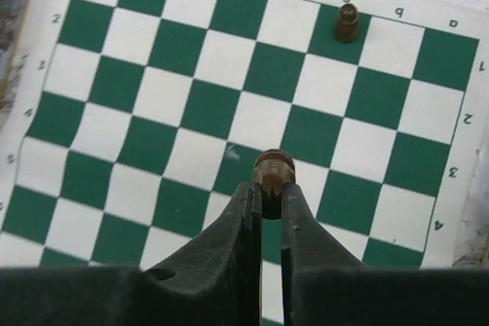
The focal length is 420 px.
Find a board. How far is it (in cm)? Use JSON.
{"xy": [190, 73], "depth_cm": 30.6}
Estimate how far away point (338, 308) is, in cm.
3.2
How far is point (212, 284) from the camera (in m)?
0.064
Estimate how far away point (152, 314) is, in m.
0.039
